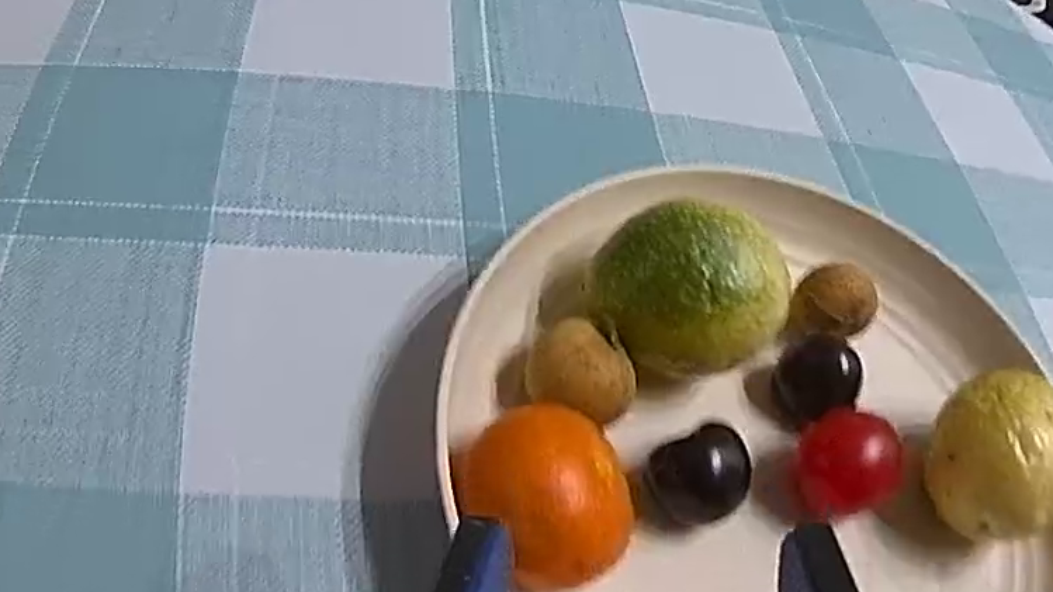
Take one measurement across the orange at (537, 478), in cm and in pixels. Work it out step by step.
Real span ≈ 4.5 cm
Opposite edges: (494, 419), (606, 571)
Apparent span = sqrt((606 - 494)^2 + (571 - 419)^2) = 189 px
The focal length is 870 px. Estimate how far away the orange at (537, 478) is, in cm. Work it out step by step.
Depth = focal length * real span / apparent span = 870 * 4.5 / 189 = 20.7 cm
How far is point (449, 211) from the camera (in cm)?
28.7
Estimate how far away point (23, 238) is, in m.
0.22
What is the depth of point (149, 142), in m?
0.26
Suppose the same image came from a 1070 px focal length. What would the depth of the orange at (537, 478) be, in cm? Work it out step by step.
Depth = focal length * real span / apparent span = 1070 * 4.5 / 189 = 25.5 cm
